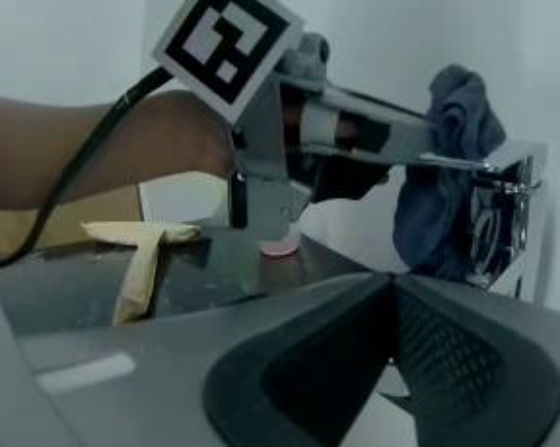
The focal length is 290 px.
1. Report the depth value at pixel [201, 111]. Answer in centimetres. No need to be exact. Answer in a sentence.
The z-distance from the camera to pixel [201, 111] is 18 centimetres.
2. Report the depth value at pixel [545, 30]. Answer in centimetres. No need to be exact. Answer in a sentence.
The z-distance from the camera to pixel [545, 30] is 12 centimetres.
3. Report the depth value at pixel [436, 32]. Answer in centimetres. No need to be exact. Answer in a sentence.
The z-distance from the camera to pixel [436, 32] is 20 centimetres.
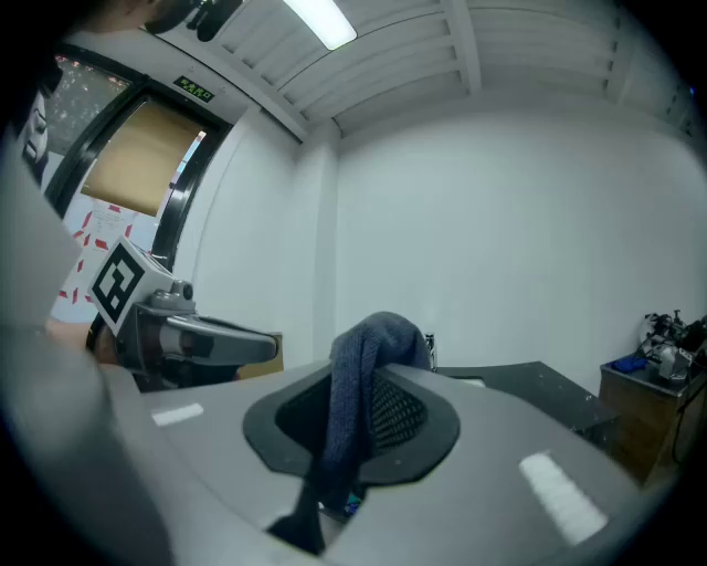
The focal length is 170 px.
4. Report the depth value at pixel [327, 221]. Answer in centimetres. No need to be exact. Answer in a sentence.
The z-distance from the camera to pixel [327, 221] is 104 centimetres.
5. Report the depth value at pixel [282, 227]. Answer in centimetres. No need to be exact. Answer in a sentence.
The z-distance from the camera to pixel [282, 227] is 111 centimetres.
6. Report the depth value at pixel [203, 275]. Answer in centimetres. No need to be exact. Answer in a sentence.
The z-distance from the camera to pixel [203, 275] is 67 centimetres.
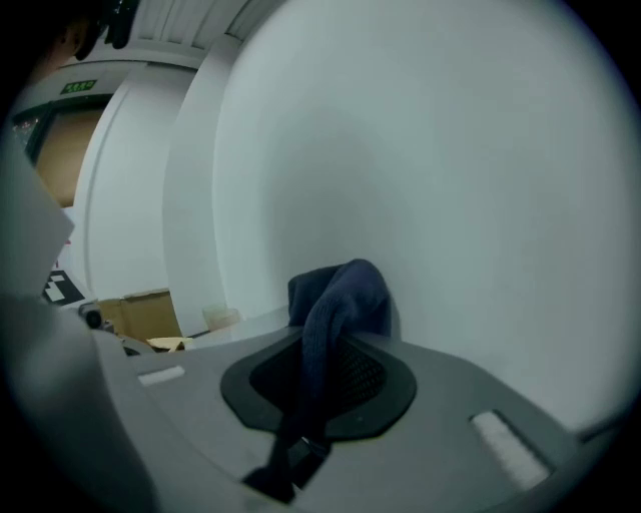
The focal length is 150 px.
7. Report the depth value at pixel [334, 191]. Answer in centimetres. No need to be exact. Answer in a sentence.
The z-distance from the camera to pixel [334, 191] is 15 centimetres.
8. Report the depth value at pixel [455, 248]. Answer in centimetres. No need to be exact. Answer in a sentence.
The z-distance from the camera to pixel [455, 248] is 9 centimetres.
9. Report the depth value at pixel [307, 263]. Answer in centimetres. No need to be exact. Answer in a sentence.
The z-distance from the camera to pixel [307, 263] is 19 centimetres.
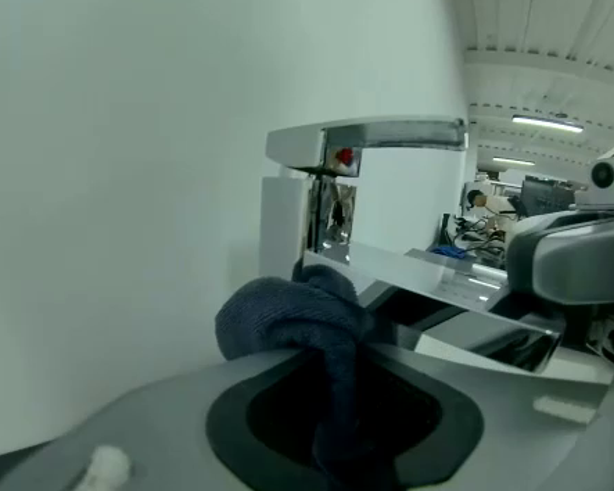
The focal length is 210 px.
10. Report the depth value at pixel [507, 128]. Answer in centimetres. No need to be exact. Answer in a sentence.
The z-distance from the camera to pixel [507, 128] is 241 centimetres.
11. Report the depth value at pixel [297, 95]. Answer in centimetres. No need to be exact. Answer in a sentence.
The z-distance from the camera to pixel [297, 95] is 17 centimetres.
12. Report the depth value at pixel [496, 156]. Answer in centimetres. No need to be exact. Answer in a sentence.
The z-distance from the camera to pixel [496, 156] is 318 centimetres.
